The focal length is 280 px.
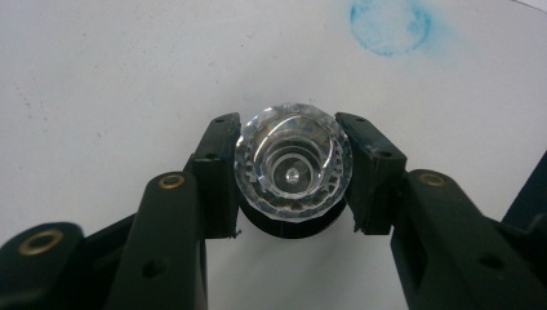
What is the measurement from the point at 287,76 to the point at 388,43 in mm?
62

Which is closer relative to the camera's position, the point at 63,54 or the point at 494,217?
the point at 494,217

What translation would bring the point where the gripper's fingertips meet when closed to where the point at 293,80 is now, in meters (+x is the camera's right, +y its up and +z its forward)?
(0.006, 0.038, 0.052)

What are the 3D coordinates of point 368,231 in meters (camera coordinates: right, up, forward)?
(0.030, -0.024, 0.089)

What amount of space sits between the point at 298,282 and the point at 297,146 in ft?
0.260

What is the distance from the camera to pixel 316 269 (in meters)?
0.138

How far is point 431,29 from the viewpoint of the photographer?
0.528 feet

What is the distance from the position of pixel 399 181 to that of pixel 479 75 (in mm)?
118

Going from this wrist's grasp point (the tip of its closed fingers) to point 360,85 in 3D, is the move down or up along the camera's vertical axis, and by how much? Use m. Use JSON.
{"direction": "up", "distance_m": 0.034}

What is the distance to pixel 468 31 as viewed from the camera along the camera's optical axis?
0.159 metres

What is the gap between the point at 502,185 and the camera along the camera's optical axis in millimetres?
142

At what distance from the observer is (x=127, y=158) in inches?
6.08

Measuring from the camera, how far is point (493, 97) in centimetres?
15.1

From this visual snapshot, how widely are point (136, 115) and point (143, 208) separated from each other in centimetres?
11.0

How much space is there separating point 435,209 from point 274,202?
4.5 cm

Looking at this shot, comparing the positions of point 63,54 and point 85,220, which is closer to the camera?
point 85,220

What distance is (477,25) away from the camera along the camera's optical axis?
160 mm

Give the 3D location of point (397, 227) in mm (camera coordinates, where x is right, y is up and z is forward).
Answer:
(36, -21, 82)

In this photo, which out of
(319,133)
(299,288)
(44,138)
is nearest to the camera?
(319,133)

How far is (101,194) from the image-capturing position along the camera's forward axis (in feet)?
0.495

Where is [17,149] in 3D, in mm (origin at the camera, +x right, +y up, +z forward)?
(-146, 4, 158)

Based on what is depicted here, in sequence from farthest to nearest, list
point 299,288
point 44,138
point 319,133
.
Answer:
point 44,138, point 299,288, point 319,133

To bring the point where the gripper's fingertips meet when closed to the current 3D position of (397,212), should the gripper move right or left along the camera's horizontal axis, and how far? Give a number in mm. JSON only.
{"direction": "right", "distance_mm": 32}

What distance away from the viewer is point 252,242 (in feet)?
0.466

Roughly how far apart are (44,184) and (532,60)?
0.278 metres

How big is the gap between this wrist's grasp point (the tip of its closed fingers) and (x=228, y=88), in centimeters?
7.0

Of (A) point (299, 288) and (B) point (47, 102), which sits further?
(B) point (47, 102)
